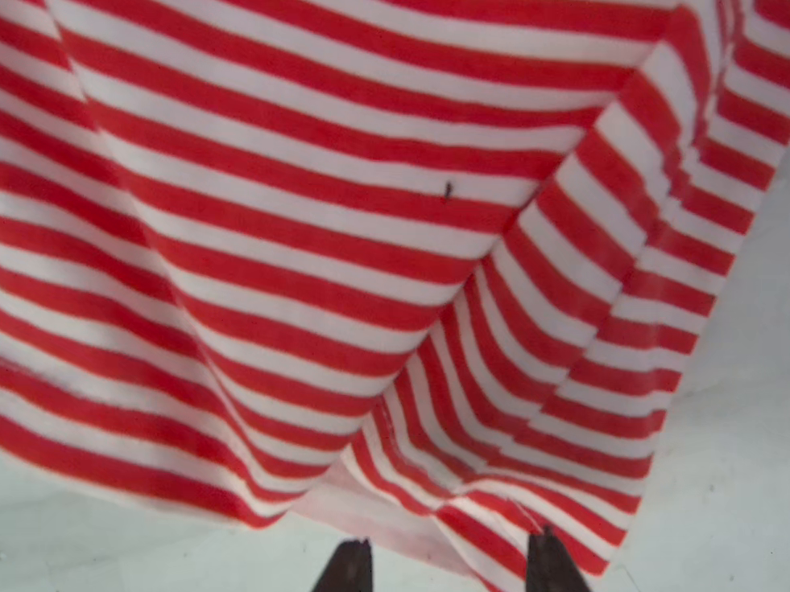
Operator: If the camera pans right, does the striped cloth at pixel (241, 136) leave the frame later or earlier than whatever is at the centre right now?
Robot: earlier
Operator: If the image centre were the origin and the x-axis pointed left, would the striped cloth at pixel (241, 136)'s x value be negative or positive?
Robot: positive
